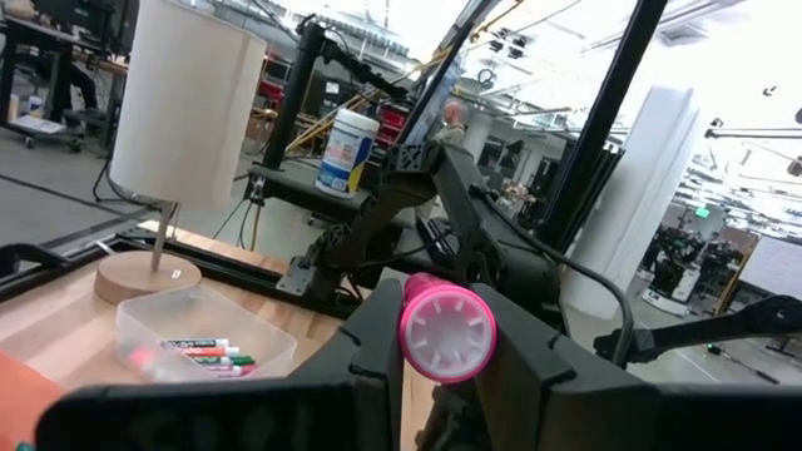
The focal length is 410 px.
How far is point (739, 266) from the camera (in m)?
4.729
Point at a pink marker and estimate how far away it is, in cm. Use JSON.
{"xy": [446, 328], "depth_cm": 8.2}
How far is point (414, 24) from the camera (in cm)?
473.0
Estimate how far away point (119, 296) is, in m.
0.559
